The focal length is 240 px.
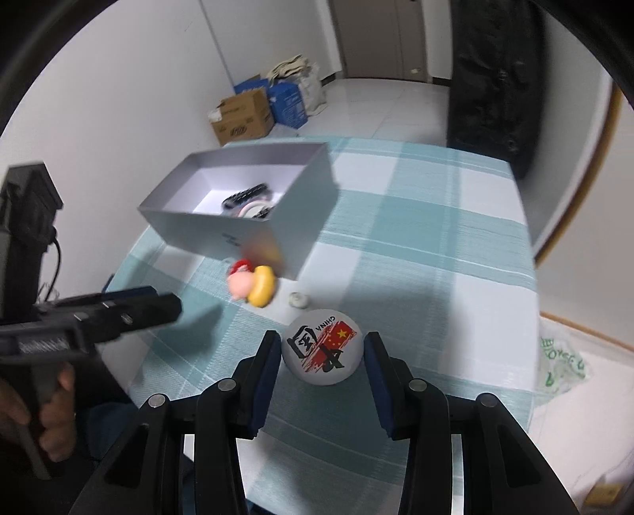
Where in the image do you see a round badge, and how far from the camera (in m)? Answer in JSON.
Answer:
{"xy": [321, 346], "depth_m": 0.118}

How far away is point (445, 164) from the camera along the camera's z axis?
230 mm

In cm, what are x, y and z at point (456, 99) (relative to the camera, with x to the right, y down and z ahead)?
(23.3, -30.8, 29.8)

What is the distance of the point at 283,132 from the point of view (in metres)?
1.072

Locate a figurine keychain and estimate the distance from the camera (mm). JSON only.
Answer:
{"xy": [254, 285], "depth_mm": 165}

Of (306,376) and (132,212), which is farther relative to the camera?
(132,212)

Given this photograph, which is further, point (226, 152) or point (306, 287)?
point (226, 152)

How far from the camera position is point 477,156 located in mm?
231

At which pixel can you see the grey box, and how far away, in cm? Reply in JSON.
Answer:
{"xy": [222, 234], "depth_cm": 16.5}

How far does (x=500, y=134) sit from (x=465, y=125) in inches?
2.95

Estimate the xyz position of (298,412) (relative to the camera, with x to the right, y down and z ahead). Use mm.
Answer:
(-15, 83, 129)

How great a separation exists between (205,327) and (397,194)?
0.205 meters

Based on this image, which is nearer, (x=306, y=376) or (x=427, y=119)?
(x=306, y=376)

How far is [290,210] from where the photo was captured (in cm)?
15.3

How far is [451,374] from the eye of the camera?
0.405 ft

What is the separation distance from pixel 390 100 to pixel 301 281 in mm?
1775

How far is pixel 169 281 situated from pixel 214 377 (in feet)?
0.387

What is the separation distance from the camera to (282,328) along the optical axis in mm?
163

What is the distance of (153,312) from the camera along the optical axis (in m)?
0.113

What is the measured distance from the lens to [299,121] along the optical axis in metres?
1.233
